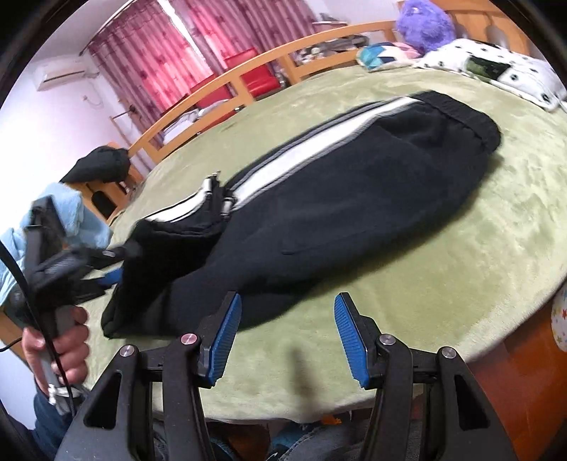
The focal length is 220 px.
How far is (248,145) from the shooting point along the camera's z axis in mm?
542

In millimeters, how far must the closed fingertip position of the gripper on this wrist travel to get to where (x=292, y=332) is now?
52

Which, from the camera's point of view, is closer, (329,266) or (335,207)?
(329,266)

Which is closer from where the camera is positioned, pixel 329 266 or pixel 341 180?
pixel 329 266

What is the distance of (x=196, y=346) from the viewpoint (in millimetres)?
70

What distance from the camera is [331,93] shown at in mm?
595

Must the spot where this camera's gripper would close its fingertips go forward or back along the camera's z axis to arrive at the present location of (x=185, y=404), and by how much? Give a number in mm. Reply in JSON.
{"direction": "back", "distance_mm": 86}

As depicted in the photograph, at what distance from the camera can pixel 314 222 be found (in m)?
0.18

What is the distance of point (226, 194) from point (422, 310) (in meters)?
0.29

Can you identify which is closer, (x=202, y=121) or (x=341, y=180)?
(x=341, y=180)

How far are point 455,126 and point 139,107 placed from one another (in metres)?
2.93

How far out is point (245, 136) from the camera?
63.1 cm

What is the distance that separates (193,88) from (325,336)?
8.473 feet

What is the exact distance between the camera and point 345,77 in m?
0.73

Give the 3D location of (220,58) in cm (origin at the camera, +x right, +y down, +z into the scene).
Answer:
(-69.5, -190.3, 160.0)

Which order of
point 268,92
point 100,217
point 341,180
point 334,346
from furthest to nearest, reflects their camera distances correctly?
point 268,92 > point 100,217 > point 341,180 > point 334,346

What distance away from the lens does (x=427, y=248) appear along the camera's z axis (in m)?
0.15

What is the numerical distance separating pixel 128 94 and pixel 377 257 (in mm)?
3016

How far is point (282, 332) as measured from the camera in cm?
17.0

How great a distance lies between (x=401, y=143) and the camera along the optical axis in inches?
7.92

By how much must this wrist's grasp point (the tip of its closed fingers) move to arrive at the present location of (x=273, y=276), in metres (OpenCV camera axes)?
(-0.012, -0.010, 0.040)

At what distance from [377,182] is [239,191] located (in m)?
0.20

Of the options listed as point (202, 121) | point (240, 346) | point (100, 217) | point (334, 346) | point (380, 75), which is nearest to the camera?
point (334, 346)

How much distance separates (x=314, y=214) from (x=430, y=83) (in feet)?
1.97

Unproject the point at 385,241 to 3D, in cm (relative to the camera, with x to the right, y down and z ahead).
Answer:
(7.4, 0.0, 15.4)

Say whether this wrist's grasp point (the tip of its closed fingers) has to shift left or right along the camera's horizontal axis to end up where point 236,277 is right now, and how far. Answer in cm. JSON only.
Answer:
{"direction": "left", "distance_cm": 4.4}

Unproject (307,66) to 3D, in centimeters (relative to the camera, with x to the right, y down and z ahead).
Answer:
(10.5, -91.3, 86.8)
